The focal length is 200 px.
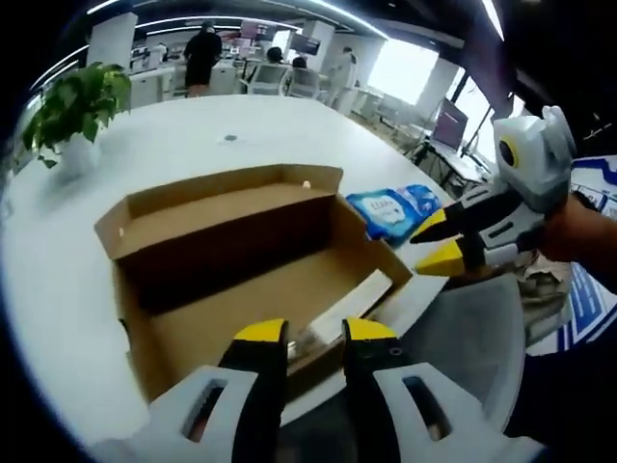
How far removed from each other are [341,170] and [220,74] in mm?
3054

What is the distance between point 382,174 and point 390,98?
4.445 meters

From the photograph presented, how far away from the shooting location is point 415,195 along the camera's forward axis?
0.456 metres

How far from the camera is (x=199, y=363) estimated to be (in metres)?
0.159

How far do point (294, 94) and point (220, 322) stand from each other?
3.279 metres

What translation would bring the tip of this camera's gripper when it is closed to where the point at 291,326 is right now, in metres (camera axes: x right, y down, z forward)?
(-0.028, 0.067, 0.102)

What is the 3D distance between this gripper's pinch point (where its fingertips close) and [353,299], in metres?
0.093

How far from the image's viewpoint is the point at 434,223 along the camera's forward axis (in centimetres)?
18.2

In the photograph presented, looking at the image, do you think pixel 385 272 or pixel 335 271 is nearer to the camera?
pixel 385 272

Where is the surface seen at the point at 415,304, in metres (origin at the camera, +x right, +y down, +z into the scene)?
(0.170, 0.127, 0.301)

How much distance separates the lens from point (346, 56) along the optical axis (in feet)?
8.181

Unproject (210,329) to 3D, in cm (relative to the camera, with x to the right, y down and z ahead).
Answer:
(-12.2, 11.5, 19.2)

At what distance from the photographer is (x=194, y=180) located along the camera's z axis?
0.282 metres

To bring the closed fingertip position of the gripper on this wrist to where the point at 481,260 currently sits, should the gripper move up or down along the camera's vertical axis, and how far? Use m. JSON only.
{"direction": "up", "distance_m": 0.026}

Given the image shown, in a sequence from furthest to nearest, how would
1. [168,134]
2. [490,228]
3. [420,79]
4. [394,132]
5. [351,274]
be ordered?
[420,79]
[394,132]
[168,134]
[351,274]
[490,228]

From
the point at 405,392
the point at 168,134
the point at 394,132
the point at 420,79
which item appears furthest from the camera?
the point at 420,79

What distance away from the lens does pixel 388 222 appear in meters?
0.362

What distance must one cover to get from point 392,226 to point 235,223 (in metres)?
0.278

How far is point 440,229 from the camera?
0.180 m

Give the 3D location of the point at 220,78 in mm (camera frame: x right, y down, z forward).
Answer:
(-1365, -2142, 2053)

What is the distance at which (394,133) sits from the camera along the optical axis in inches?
94.02

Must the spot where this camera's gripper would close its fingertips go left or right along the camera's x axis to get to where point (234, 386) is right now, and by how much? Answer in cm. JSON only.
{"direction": "left", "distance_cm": 2.1}

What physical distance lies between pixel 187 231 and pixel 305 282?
0.167 metres

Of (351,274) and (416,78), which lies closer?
(351,274)

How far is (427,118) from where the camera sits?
138.96 inches

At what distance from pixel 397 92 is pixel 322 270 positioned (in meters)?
5.154

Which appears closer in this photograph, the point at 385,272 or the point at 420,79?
the point at 385,272
